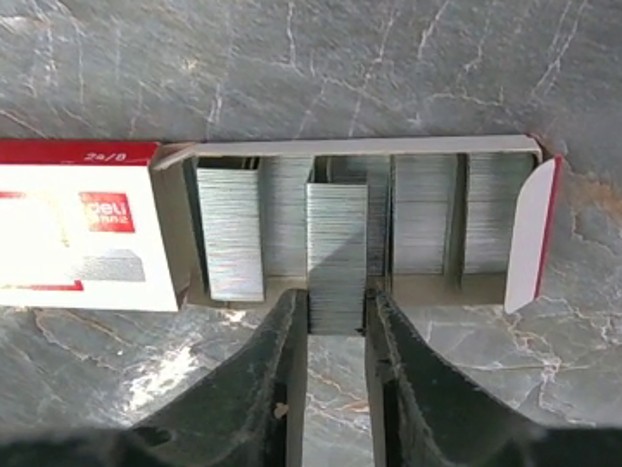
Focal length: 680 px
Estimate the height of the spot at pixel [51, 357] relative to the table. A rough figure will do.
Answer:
~0 cm
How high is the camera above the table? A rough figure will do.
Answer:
~12 cm
